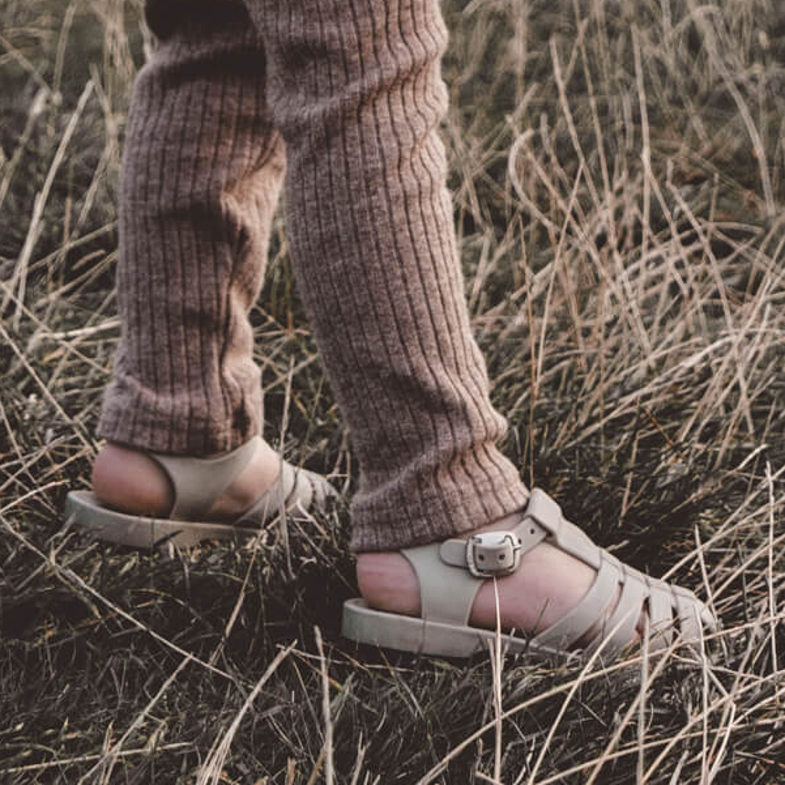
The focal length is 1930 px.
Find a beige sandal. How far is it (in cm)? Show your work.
Location: (502, 560)
Edge pixels: (345, 602), (705, 605)
Size in the image = sqrt((705 - 345)^2 + (605 - 602)^2) = 360 px
True size ≈ 16.0 cm
Distance from the camera = focal length * true size / size in the image = 1930 * 16.0 / 360 = 85.8 cm
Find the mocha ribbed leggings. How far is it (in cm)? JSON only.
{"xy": [321, 127], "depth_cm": 82.9}
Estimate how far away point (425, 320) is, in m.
0.841
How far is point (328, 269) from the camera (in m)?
0.843
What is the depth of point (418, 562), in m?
0.851
